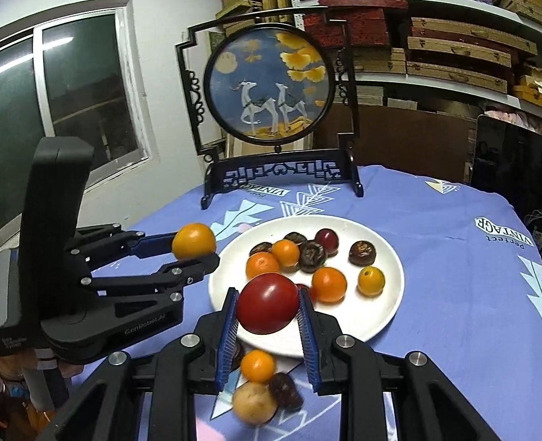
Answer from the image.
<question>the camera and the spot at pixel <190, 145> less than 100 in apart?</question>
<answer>Yes.</answer>
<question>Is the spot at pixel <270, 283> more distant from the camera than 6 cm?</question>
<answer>Yes.</answer>
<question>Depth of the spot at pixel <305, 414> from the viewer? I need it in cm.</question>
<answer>17.7</answer>
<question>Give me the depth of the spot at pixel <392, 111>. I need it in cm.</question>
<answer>101.0</answer>
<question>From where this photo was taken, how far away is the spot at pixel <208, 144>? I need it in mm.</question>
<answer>1596</answer>
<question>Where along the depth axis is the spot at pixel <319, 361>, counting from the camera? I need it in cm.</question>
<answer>6.7</answer>
